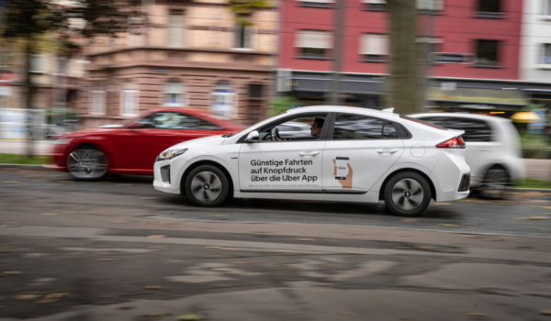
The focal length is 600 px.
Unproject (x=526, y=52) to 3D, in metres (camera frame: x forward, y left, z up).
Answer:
(30.44, -12.69, 5.45)

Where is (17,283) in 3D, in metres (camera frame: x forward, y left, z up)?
(4.45, 1.90, -0.91)

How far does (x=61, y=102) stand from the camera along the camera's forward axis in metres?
47.3

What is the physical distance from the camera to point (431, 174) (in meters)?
8.12

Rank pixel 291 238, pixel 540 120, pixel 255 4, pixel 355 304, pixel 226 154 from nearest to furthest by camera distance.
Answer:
1. pixel 355 304
2. pixel 291 238
3. pixel 226 154
4. pixel 255 4
5. pixel 540 120

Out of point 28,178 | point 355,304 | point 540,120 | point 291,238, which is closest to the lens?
point 355,304

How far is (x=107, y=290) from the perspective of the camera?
435 centimetres

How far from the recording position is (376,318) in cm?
388

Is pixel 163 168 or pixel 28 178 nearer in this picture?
pixel 163 168

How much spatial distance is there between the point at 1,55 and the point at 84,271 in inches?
812

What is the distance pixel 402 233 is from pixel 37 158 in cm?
1198

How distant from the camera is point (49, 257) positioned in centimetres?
527

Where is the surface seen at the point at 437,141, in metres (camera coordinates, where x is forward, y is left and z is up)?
(8.20, -2.21, 0.26)

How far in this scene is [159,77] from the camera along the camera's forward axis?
3050 centimetres

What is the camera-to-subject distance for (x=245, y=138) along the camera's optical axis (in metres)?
8.45

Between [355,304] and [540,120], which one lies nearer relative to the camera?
[355,304]

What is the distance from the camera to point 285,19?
30.9m

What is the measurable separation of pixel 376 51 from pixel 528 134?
341 inches

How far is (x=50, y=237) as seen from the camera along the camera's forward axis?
6.18 metres

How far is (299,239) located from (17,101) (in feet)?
142

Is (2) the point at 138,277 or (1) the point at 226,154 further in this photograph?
(1) the point at 226,154

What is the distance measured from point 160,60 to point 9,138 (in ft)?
26.4

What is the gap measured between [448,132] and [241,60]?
76.0 ft
